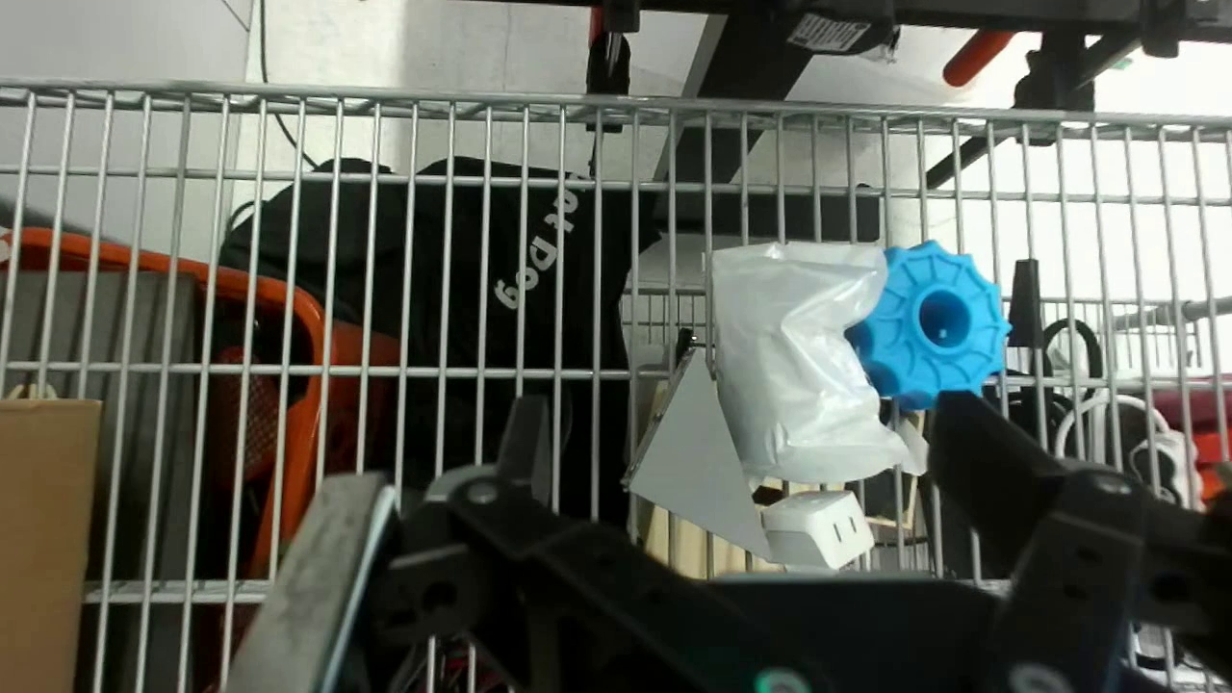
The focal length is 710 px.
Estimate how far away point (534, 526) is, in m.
0.102
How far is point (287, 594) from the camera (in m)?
0.090
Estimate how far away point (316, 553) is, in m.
0.098
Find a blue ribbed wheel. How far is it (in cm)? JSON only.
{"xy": [938, 323], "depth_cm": 35.7}
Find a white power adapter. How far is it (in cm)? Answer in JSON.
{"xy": [818, 528], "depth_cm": 33.0}
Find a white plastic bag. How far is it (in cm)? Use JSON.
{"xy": [799, 362], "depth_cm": 32.6}
